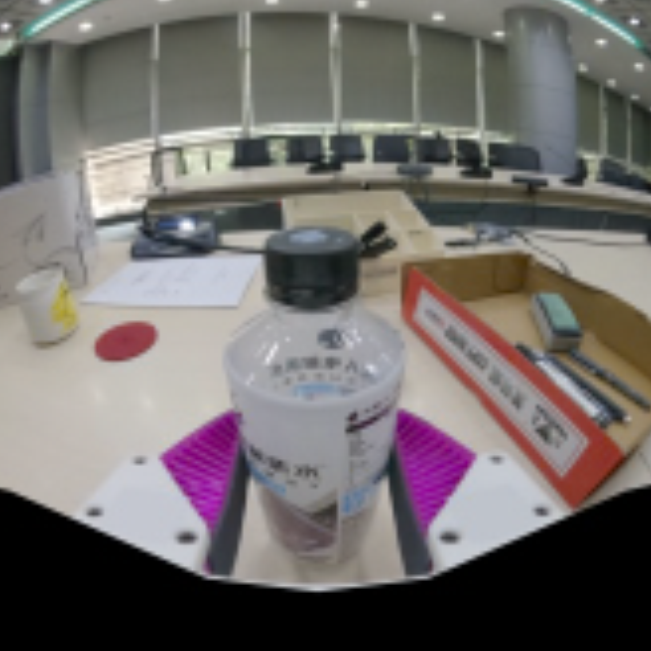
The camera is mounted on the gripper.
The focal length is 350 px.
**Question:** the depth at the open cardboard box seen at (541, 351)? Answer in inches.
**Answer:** 13.8 inches

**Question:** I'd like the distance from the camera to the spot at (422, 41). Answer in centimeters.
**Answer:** 399.0 centimeters

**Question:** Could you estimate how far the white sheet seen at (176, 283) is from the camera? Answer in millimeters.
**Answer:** 545 millimeters

